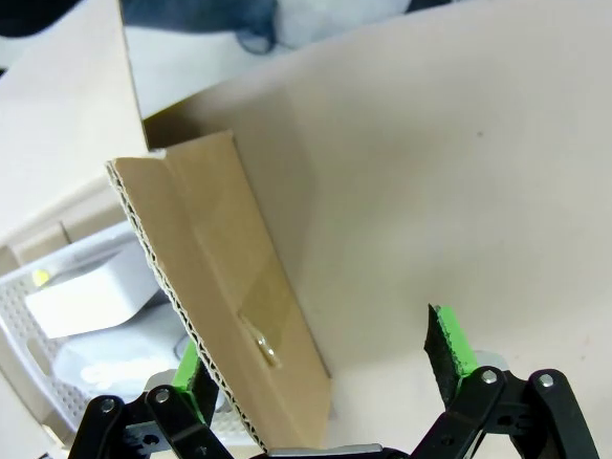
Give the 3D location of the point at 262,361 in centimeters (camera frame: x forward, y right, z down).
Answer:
(22.8, -2.7, 8.2)

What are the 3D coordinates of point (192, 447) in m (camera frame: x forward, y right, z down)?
(0.076, -0.027, 0.051)

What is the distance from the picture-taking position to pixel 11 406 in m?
0.320

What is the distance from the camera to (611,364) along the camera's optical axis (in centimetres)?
29.1

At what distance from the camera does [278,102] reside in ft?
0.894

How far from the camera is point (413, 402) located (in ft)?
1.141

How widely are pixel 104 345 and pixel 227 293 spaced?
17.5cm

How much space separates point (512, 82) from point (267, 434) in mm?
286

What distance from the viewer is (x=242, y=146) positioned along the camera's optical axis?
0.290 meters

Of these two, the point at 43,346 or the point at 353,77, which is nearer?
the point at 353,77

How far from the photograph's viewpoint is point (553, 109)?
23.3 cm

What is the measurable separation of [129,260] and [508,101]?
1.038 feet

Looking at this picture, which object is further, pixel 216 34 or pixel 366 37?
pixel 216 34

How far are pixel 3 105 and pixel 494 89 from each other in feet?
1.211

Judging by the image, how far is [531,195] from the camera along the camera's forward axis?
0.258 m

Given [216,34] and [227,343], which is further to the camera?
[216,34]

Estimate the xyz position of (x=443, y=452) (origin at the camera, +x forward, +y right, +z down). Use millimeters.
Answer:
(68, 29, 47)

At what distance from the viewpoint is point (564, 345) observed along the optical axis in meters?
0.295

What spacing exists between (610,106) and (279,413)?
0.334 meters

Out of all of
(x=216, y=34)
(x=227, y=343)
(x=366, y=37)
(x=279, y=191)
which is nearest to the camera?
(x=227, y=343)

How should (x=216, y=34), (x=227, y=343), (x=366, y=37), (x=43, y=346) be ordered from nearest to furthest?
(x=227, y=343)
(x=366, y=37)
(x=43, y=346)
(x=216, y=34)

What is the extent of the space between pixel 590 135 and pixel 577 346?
0.660 ft

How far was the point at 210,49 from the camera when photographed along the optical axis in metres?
1.093
